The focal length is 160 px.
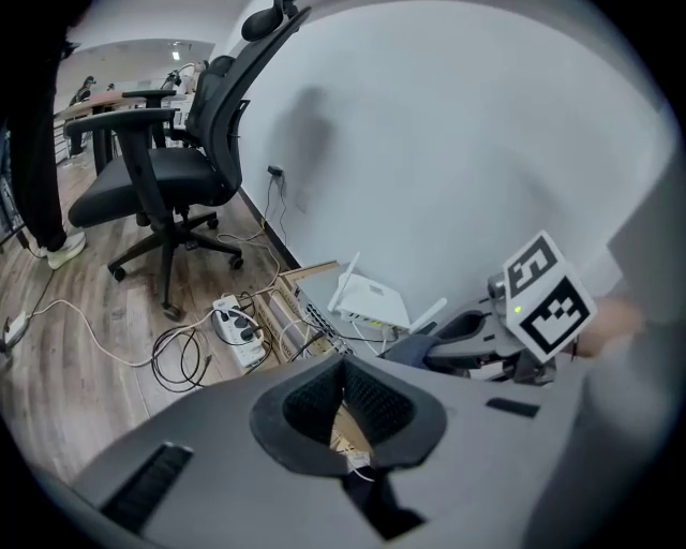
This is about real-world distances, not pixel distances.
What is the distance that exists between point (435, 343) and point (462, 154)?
40.4cm

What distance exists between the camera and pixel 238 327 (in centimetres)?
41.5

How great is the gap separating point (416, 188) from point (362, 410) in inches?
18.05

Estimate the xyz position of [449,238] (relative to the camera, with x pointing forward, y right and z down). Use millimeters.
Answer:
(353, 265, -89)

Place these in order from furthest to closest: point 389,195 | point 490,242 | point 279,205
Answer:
point 279,205, point 389,195, point 490,242

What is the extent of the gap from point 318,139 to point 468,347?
746 millimetres

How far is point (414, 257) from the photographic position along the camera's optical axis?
0.428 m

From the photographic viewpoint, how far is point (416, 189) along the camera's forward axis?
370 millimetres

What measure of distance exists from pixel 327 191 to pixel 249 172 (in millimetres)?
869

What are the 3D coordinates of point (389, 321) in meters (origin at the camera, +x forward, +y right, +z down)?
(0.326, 0.099, 0.098)

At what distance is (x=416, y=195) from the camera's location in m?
0.376

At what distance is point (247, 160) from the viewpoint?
967mm

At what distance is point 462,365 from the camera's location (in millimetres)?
140

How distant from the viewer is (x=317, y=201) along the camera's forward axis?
0.608 m

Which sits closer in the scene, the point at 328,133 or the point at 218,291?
the point at 328,133

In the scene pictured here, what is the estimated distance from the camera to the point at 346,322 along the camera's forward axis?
317 mm

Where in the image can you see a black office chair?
[161,161]

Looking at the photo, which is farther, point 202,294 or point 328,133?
point 202,294
